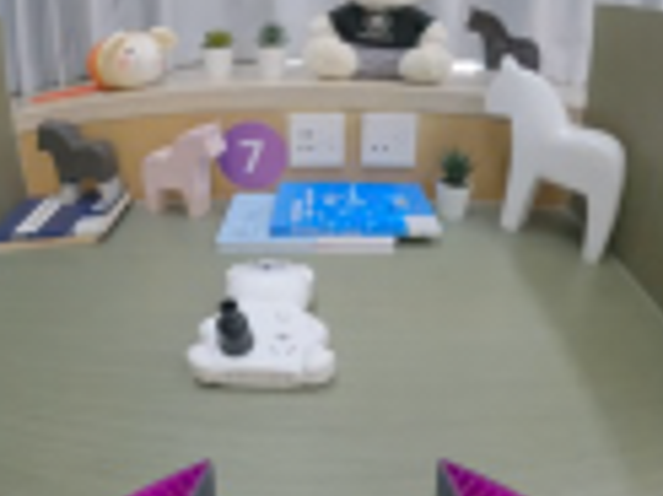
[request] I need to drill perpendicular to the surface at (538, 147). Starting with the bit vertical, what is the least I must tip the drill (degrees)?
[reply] 90 deg
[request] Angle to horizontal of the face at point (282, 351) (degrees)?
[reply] 19 deg
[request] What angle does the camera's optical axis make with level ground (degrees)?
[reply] 29 deg
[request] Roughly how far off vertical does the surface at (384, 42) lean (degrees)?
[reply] 10 deg
